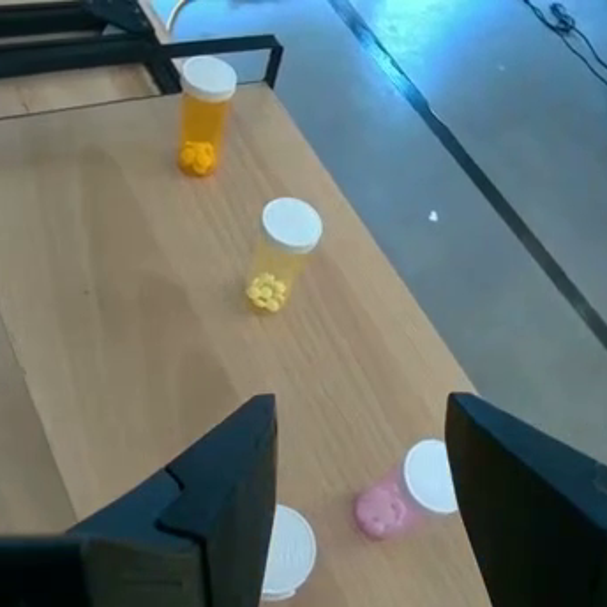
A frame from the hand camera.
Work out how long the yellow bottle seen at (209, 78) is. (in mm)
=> 64
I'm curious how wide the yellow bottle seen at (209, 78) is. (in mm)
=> 22
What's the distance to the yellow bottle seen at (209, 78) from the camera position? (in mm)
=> 277
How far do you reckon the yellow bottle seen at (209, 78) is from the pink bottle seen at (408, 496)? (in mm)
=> 213
